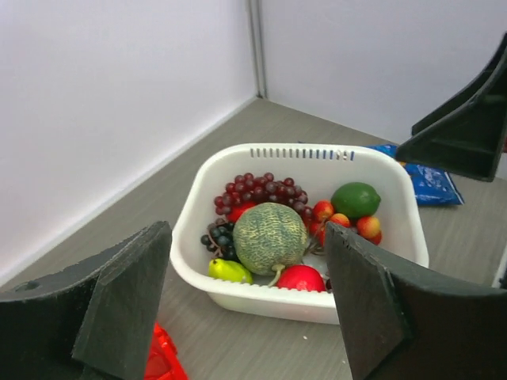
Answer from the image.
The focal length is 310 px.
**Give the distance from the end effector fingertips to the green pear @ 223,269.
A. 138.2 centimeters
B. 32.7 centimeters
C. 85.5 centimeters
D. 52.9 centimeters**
B

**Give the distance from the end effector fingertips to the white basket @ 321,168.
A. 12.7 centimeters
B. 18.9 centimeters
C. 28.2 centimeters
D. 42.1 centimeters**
D

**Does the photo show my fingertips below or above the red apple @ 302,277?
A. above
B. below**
A

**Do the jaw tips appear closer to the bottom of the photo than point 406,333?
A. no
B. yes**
A

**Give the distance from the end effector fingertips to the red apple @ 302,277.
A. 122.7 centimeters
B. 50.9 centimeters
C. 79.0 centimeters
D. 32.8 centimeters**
D

